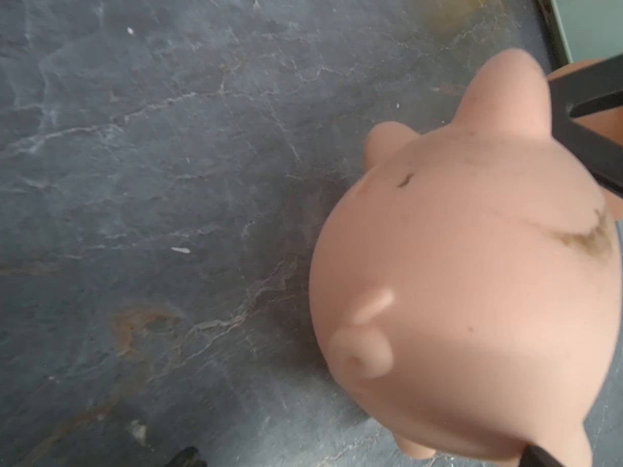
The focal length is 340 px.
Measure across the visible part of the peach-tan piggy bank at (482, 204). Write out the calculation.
True size ≈ 11.3 cm
Endpoints: (434, 453), (513, 50)
Size in the image = √((513 - 434)² + (453 - 50)²) = 411 px
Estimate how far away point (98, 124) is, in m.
0.107
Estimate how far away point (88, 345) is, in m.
0.097
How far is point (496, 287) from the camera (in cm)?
8.0
